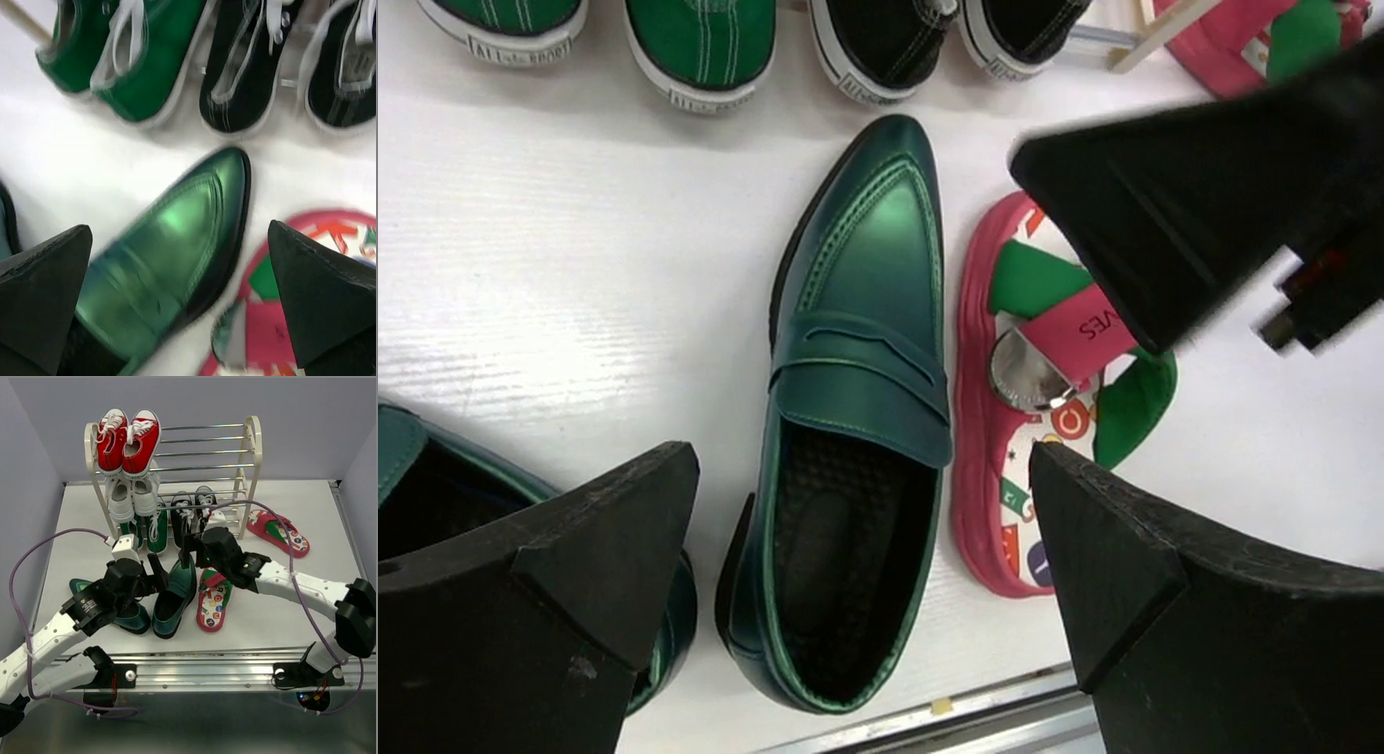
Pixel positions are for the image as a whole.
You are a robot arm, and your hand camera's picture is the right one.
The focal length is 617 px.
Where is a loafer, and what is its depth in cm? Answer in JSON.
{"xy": [852, 393], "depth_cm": 26.1}
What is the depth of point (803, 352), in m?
0.271
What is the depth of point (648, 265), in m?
0.317
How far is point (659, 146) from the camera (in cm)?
32.4
